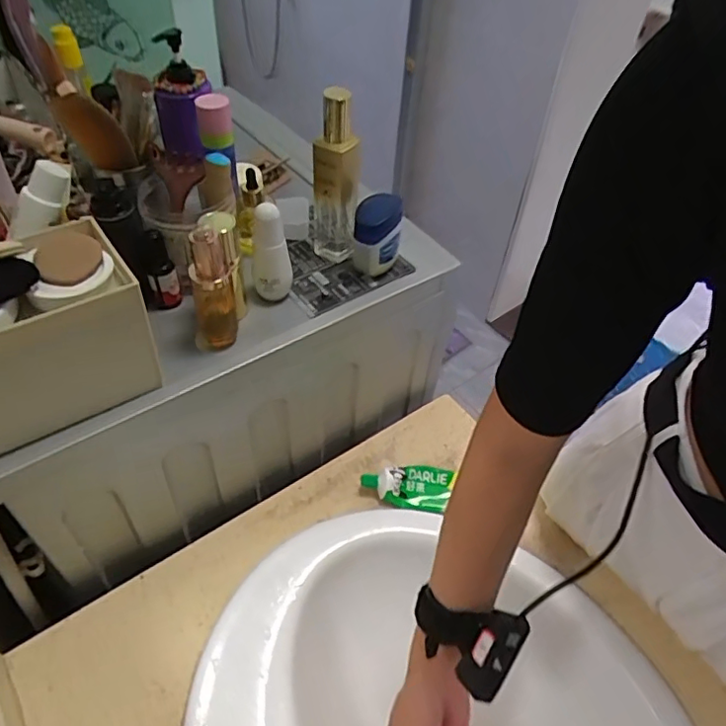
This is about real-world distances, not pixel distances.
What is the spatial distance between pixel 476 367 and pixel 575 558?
1.174m

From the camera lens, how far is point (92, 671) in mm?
568

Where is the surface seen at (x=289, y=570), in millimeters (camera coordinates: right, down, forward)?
(-83, 234, 647)

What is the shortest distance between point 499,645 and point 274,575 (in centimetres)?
27.3

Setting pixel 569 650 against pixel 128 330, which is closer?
pixel 128 330

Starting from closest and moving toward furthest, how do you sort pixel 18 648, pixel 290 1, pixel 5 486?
pixel 5 486 < pixel 18 648 < pixel 290 1

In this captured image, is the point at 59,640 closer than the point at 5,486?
No

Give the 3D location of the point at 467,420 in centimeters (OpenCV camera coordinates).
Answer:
(14.7, 8.0, 80.7)

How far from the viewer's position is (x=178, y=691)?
1.852 ft

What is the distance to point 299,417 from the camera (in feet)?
2.280

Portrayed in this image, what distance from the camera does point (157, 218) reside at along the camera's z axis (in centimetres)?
56.8

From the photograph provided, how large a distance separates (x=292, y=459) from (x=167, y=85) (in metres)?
0.493

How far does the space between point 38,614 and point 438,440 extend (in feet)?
1.676

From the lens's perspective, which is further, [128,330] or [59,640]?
[59,640]

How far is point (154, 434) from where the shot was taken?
54.5 cm

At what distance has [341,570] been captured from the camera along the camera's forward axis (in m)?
0.658

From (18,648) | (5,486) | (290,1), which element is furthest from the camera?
(290,1)

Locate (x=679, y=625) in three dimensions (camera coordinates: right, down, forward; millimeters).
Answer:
(288, 240, 527)

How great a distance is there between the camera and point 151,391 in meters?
0.530

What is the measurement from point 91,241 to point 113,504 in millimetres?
261

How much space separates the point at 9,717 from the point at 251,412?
1.161 feet

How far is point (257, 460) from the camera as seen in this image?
693 mm

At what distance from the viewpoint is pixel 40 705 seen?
54.2cm
